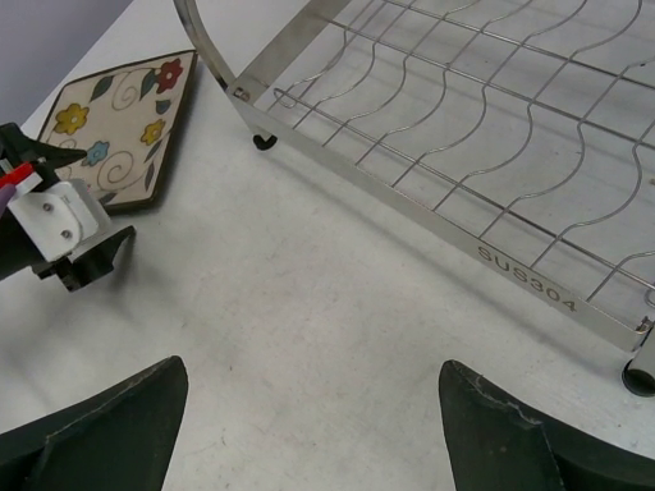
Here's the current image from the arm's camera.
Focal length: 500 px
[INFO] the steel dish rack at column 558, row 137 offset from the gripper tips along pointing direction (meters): 0.265
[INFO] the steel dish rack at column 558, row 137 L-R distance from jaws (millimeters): 177 right
